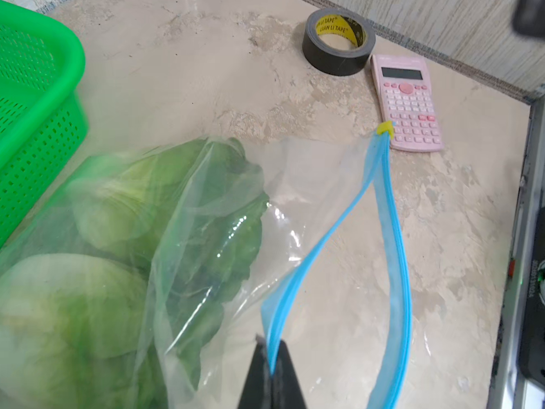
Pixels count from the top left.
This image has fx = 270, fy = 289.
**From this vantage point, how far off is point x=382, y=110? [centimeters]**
37.8 cm or so.

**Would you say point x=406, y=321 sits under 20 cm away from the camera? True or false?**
false

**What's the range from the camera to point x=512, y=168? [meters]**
About 0.366 m from the camera.

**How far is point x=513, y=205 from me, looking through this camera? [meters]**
I'd estimate 0.343 m.

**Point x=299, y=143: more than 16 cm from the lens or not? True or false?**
true

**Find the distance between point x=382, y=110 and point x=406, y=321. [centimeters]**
Approximately 25.4 cm.

